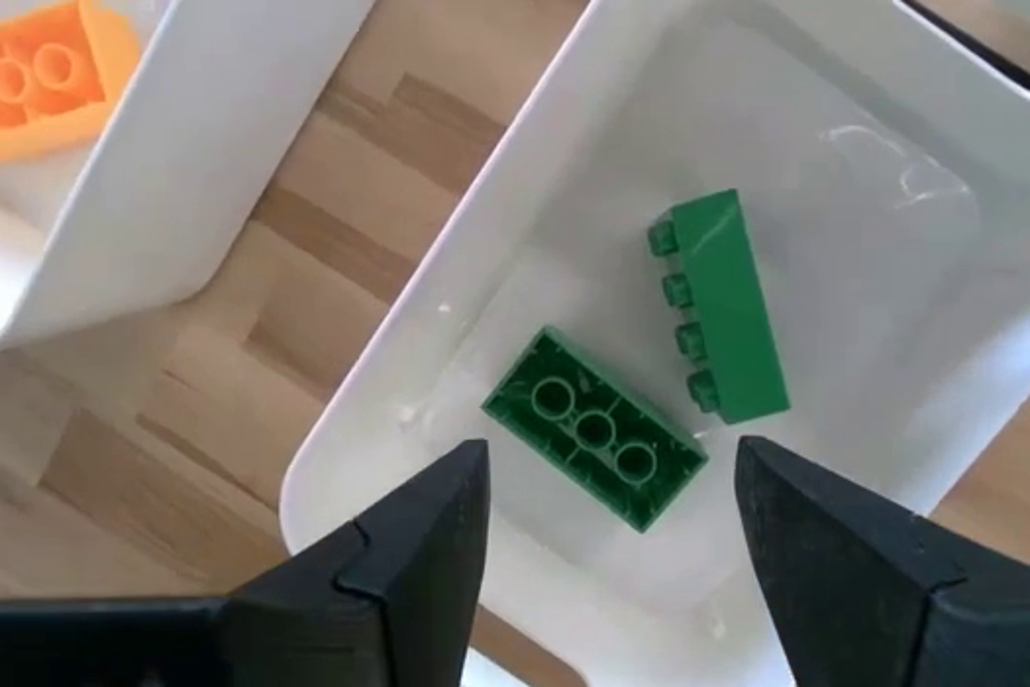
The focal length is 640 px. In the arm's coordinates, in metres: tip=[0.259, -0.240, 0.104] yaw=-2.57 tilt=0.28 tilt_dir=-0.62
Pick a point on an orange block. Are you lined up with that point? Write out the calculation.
Orange block: pixel (22, 81)
Spot straight below the gripper: (625, 385)
Error right in the picture ≈ -0.189 m
Error up in the picture ≈ 0.094 m
Picture right, in the arm's axes = (cos(yaw), sin(yaw)) = (cos(-2.57), sin(-2.57)) = (-0.841, -0.541)
Picture up, in the arm's axes = (-sin(yaw), cos(yaw)) = (0.541, -0.841)
Move = error right × picture right + error up × picture up = -0.189 × (-0.841, -0.541) + 0.094 × (0.541, -0.841) = (0.210, 0.023) m
New position = tip + move = (0.259, -0.240) + (0.210, 0.023) = (0.469, -0.217) m
Length of the move = √(0.210² + 0.023²) = 0.211 m
Lined up (within 0.02 m)? 0.211 ≥ 0.02, so no
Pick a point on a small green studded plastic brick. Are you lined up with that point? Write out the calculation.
Small green studded plastic brick: pixel (562, 405)
Spot straight below the gripper: (625, 385)
Error right in the picture ≈ -0.020 m
Error up in the picture ≈ -0.007 m
Picture right, in the arm's axes = (cos(yaw), sin(yaw)) = (cos(-2.57), sin(-2.57)) = (-0.841, -0.541)
Picture up, in the arm's axes = (-sin(yaw), cos(yaw)) = (0.541, -0.841)
Move = error right × picture right + error up × picture up = -0.020 × (-0.841, -0.541) + (-0.007) × (0.541, -0.841) = (0.013, 0.017) m
New position = tip + move = (0.259, -0.240) + (0.013, 0.017) = (0.272, -0.223) m
Length of the move = √(0.013² + 0.017²) = 0.021 m
Lined up (within 0.02 m)? 0.021 ≥ 0.02, so no
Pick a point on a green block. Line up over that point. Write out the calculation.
Green block: pixel (697, 236)
Spot straight below the gripper: (625, 385)
Error right in the picture ≈ 0.021 m
Error up in the picture ≈ 0.045 m
Picture right, in the arm's axes = (cos(yaw), sin(yaw)) = (cos(-2.57), sin(-2.57)) = (-0.841, -0.541)
Picture up, in the arm's axes = (-sin(yaw), cos(yaw)) = (0.541, -0.841)
Move = error right × picture right + error up × picture up = 0.021 × (-0.841, -0.541) + 0.045 × (0.541, -0.841) = (0.007, -0.049) m
New position = tip + move = (0.259, -0.240) + (0.007, -0.049) = (0.266, -0.289) m
Length of the move = √(0.007² + (-0.049)²) = 0.049 m
Lined up before moving (within 0.02 m)? 0.049 ≥ 0.02, so no
